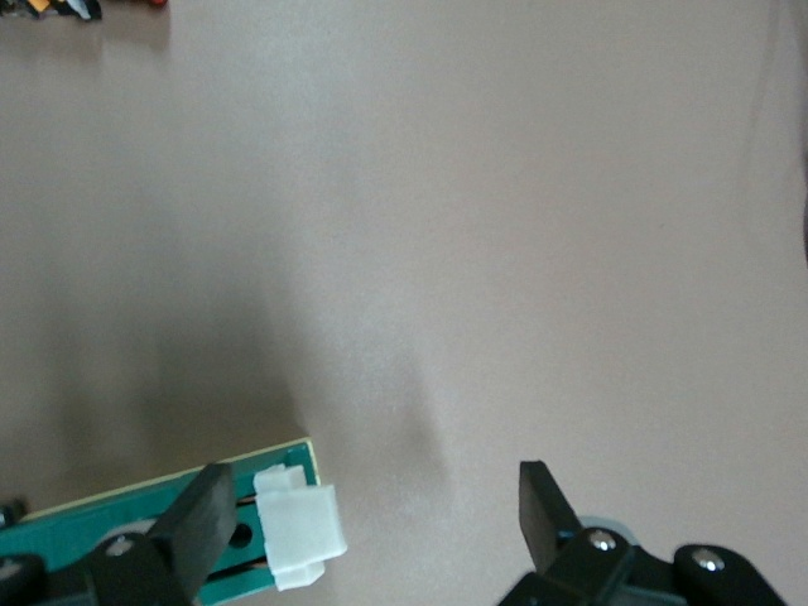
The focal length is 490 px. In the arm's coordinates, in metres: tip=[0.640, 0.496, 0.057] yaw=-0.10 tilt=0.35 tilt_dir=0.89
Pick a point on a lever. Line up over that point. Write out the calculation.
Lever: at (297, 527)
Going straight down, the gripper lands at: (355, 457)
Gap right in the picture: about -0.025 m
Gap up in the picture: about -0.014 m
Picture right, in the arm's axes = (cos(yaw), sin(yaw)) = (cos(-0.10), sin(-0.10)) = (0.995, -0.100)
Picture up, in the arm's axes = (-sin(yaw), cos(yaw)) = (0.100, 0.995)
Move = gap right * picture right + gap up * picture up = -0.025 * (0.995, -0.100) + (-0.014) * (0.100, 0.995) = (-0.026, -0.011) m
Goal = tip + move = (0.640, 0.496) + (-0.026, -0.011) = (0.614, 0.485) m
Length of the move = sqrt((-0.026)^2 + (-0.011)^2) = 0.028 m
Lined up before the move (within 0.02 m)? 0.028 >= 0.02, so no
